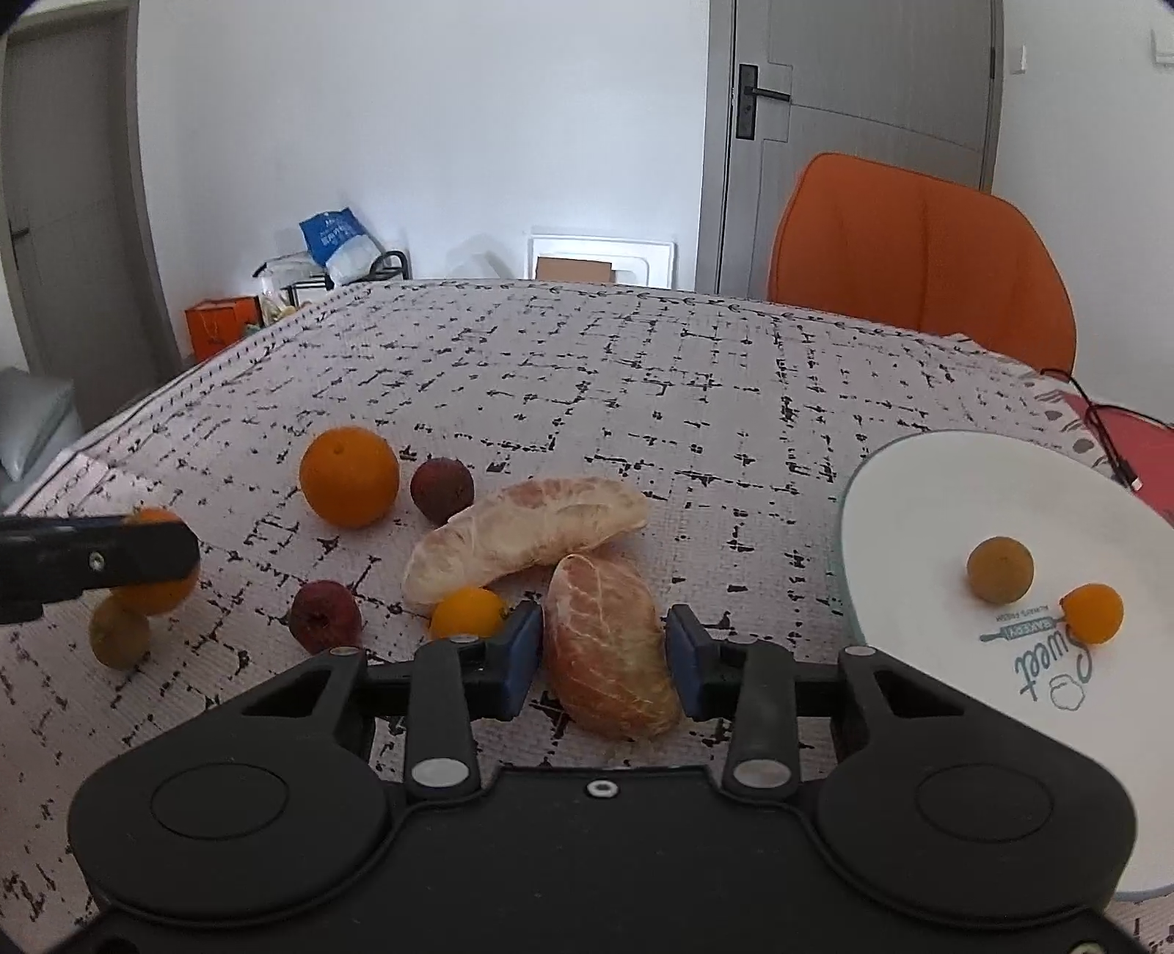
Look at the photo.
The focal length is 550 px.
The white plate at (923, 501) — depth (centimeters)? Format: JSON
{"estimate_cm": 18.8}

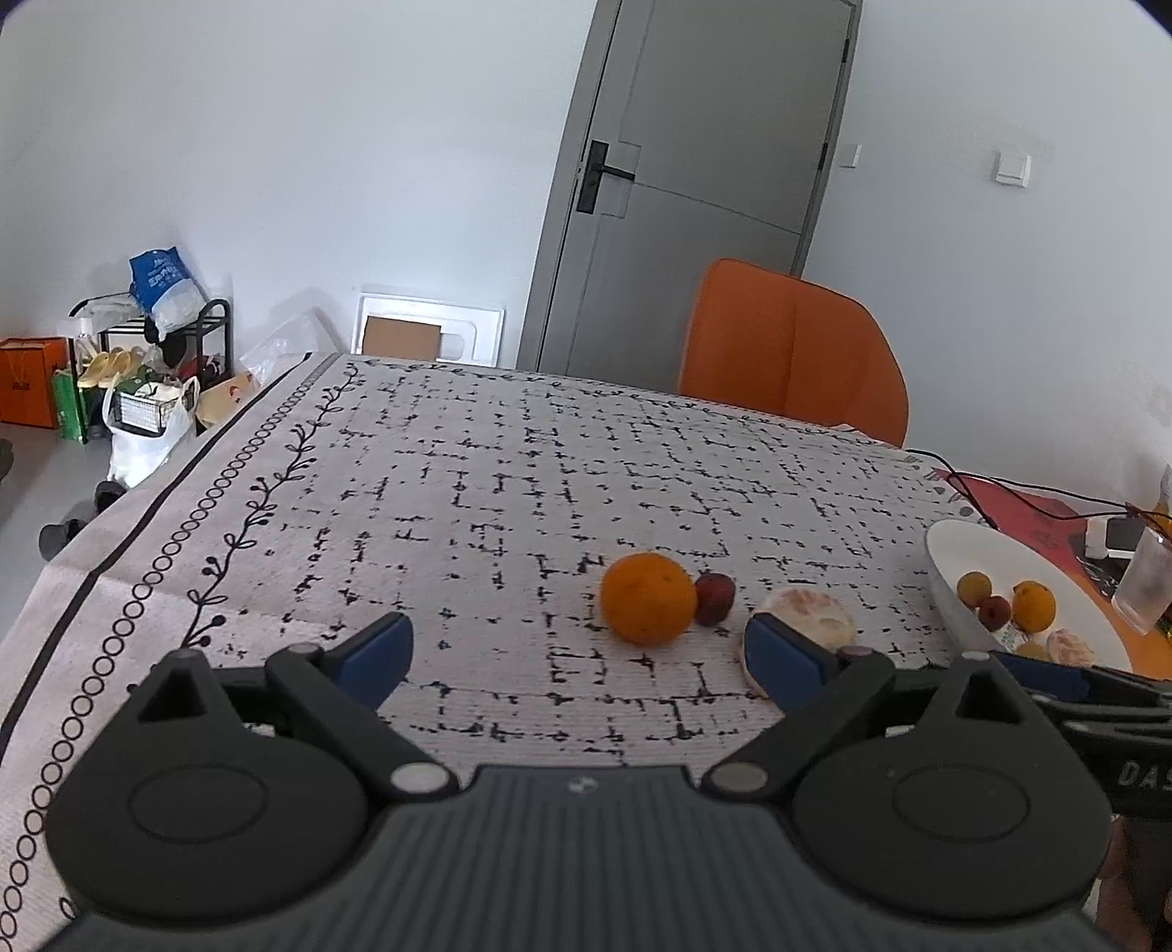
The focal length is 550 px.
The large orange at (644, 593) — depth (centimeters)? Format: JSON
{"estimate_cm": 22.7}

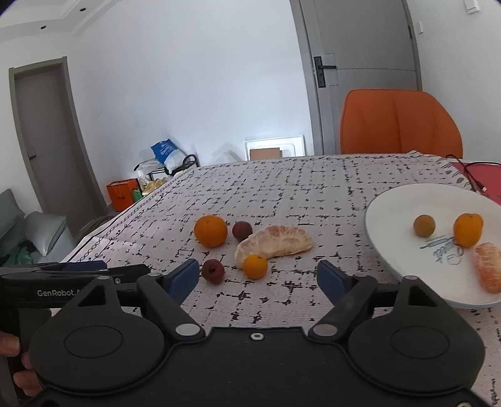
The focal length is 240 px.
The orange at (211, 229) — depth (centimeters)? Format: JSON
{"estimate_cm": 27.7}

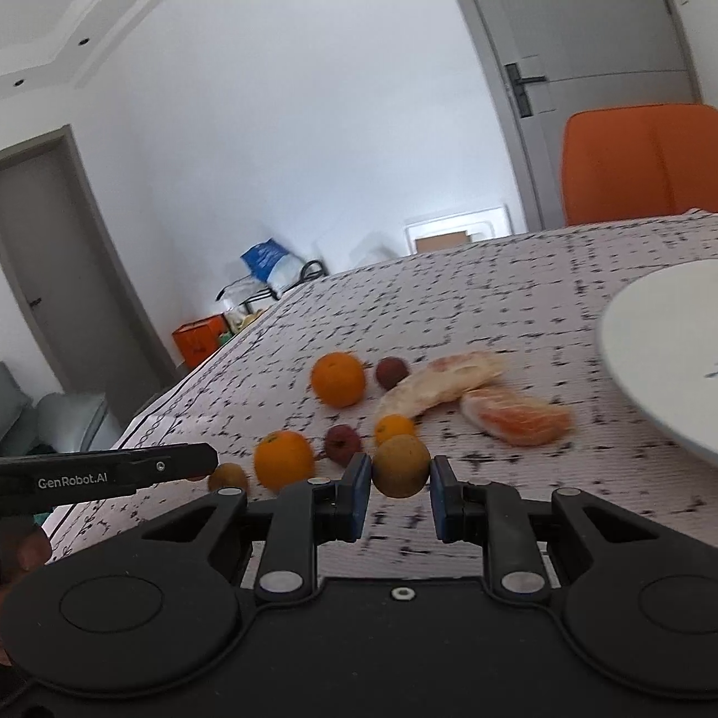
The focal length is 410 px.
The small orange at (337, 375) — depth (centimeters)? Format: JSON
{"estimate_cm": 28.7}

